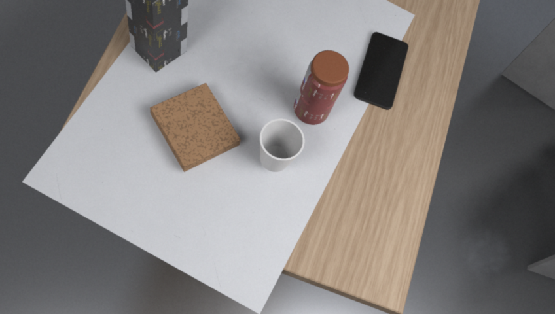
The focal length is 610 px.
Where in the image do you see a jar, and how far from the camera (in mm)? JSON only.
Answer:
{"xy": [321, 87], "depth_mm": 963}

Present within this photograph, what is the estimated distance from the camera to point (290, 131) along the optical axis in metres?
1.01

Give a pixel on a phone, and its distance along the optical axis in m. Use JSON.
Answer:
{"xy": [381, 70], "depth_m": 1.143}

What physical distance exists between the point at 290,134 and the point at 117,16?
139.3cm

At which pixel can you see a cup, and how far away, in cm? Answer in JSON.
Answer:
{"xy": [280, 144], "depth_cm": 105.0}

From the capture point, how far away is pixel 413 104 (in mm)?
1136

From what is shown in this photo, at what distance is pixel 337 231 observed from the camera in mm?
1018

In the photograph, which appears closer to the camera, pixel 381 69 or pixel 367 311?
pixel 381 69

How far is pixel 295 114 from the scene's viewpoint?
1.08 meters

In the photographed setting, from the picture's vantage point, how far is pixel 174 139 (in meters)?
1.01

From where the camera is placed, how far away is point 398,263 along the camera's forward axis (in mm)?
1014

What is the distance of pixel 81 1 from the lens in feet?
7.17

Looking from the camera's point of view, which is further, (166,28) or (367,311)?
(367,311)

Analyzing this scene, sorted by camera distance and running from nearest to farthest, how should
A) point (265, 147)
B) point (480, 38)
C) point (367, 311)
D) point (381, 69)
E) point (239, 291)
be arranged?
point (239, 291) → point (265, 147) → point (381, 69) → point (367, 311) → point (480, 38)

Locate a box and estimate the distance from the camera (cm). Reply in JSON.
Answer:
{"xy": [195, 127], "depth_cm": 102.2}

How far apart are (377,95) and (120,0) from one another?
1.40 m

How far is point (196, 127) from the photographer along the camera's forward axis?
102.3 centimetres

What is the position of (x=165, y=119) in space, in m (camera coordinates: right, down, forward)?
(-0.186, -0.062, 1.019)

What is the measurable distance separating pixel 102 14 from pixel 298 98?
1.37 metres

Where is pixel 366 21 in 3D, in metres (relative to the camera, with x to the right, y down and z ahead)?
(0.173, -0.262, 1.191)

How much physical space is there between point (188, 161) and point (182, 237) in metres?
0.12
